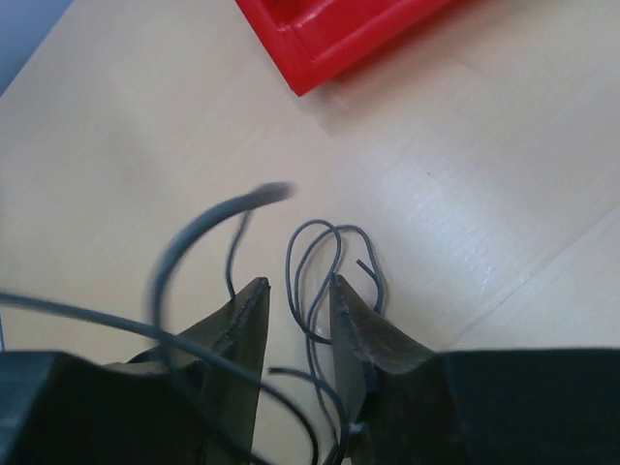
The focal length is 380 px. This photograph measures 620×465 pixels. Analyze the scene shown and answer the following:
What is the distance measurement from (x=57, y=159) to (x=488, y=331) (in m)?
0.361

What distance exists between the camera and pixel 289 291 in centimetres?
18.1

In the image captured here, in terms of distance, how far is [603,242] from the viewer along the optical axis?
12.7 centimetres

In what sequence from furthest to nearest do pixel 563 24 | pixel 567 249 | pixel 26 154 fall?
1. pixel 26 154
2. pixel 563 24
3. pixel 567 249

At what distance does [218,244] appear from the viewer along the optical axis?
8.32 inches

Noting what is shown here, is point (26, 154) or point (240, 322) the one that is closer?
point (240, 322)

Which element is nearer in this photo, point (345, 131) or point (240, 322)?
point (240, 322)

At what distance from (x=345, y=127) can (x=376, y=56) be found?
0.040 m

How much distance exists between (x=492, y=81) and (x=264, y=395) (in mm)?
169

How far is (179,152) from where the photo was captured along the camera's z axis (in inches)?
9.85

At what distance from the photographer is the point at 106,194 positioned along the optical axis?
28.0 cm

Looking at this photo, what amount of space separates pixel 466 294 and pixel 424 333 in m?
0.022

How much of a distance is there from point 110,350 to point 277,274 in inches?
4.94

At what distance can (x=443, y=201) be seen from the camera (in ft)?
0.517

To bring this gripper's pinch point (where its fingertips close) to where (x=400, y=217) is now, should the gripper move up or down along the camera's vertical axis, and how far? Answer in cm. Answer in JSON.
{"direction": "up", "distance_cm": 2.7}

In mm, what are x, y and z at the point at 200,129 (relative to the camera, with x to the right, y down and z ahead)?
(-72, -68, 247)

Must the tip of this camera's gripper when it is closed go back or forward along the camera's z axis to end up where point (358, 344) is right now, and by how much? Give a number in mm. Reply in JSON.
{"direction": "back", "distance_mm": 69}

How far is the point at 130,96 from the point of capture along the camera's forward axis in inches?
11.84

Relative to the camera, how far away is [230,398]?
0.255ft

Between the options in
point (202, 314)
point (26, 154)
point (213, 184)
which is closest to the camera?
point (202, 314)

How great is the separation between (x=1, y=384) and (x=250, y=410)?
8.0cm

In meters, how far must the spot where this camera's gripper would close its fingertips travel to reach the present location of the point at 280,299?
0.037

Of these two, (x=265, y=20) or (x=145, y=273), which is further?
(x=145, y=273)

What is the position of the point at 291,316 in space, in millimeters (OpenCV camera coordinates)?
(-10, 38, 177)

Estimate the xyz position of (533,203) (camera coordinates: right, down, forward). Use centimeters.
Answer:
(8.2, -1.2, 14.1)

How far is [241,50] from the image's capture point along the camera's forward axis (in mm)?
248

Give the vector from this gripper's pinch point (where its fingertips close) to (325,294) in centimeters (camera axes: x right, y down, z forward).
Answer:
(1.1, 0.7, 2.3)
